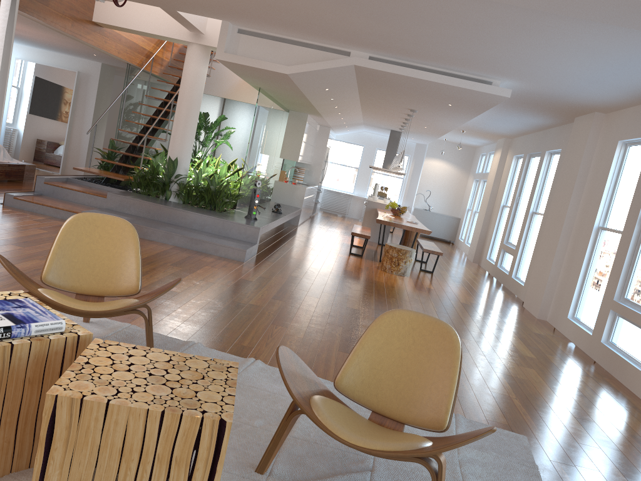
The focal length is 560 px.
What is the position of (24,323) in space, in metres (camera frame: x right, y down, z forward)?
(-1.05, 0.29, 1.96)

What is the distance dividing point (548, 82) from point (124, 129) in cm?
695

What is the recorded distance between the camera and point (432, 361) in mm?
2580

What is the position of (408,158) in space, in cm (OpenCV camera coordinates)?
(258, -240, 1628)

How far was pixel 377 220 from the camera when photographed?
8.68m

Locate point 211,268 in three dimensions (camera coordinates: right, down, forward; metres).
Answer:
(-1.16, 0.31, 5.95)

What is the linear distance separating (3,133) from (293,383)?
37.1 ft

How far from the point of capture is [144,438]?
168 cm

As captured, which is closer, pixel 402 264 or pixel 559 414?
pixel 559 414

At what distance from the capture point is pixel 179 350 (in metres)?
3.49

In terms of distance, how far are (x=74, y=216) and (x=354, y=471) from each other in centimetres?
222

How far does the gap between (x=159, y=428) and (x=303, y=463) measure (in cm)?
104

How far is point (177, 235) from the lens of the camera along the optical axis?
6.70 metres

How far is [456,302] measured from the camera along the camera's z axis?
714 centimetres

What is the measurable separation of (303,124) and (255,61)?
191 inches

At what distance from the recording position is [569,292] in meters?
6.73

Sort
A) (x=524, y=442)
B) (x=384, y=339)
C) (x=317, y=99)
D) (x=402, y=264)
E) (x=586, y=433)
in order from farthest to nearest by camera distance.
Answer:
(x=317, y=99) > (x=402, y=264) > (x=586, y=433) > (x=524, y=442) > (x=384, y=339)

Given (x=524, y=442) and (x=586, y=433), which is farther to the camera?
(x=586, y=433)

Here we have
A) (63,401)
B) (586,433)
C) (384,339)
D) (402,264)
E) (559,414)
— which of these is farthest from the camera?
(402,264)

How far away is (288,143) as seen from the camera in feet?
37.3

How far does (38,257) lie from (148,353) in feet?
11.2

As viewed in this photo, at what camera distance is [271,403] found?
3.06m

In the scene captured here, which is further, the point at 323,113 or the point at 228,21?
the point at 323,113
